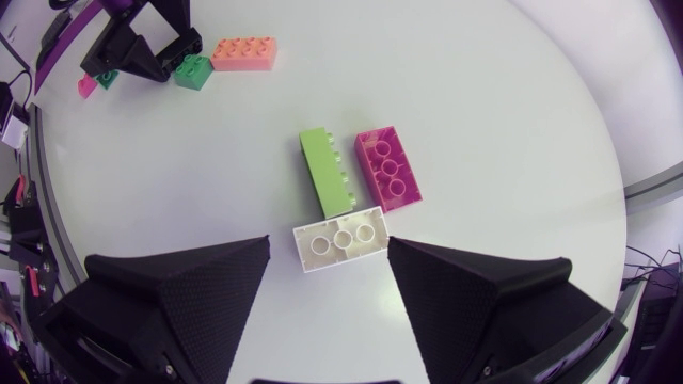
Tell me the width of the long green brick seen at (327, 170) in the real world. 21 millimeters
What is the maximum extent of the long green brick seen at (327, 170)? 63 millimeters
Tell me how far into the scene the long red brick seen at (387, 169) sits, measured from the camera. 183 millimeters
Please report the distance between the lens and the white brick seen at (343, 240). 163 millimeters
